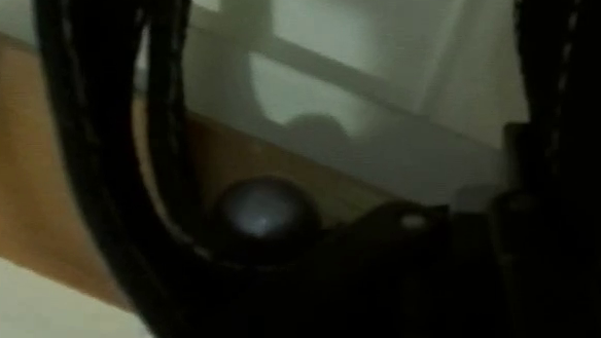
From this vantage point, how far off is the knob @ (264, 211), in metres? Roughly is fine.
0.14 m.
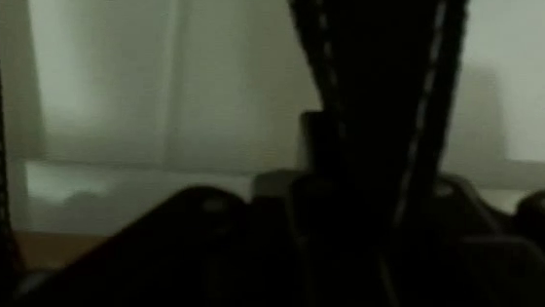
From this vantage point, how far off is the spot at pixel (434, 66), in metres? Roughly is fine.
0.12 m.
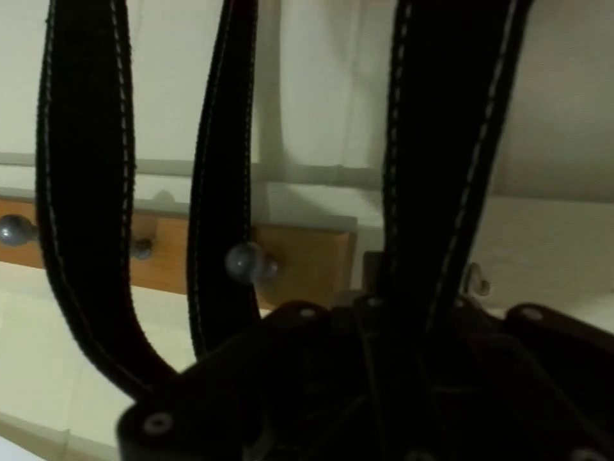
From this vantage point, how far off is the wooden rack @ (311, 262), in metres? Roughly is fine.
0.22 m.
